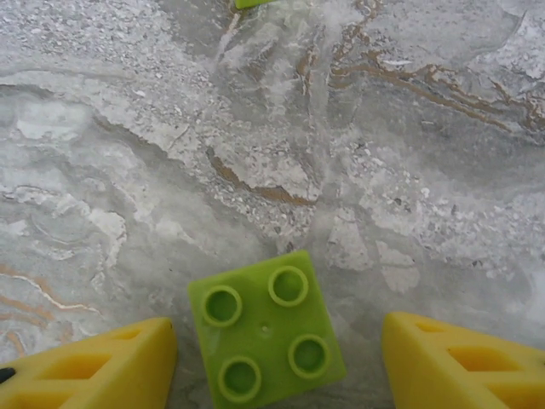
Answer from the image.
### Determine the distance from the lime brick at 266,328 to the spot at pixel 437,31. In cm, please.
The estimated distance from the spot at pixel 437,31 to the lime brick at 266,328 is 13 centimeters.

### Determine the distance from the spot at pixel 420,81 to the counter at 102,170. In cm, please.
The estimated distance from the counter at 102,170 to the spot at pixel 420,81 is 12 centimeters.

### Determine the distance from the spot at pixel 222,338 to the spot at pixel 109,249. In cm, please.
The estimated distance from the spot at pixel 109,249 to the spot at pixel 222,338 is 5 centimeters.

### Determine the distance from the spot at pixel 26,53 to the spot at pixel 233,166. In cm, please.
The estimated distance from the spot at pixel 233,166 to the spot at pixel 26,53 is 9 centimeters.

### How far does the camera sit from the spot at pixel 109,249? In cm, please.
The z-distance from the camera to the spot at pixel 109,249 is 10 centimeters.

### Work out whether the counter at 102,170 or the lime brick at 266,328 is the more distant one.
Comparing how far the counter at 102,170 and the lime brick at 266,328 are from the camera, the farther is the counter.

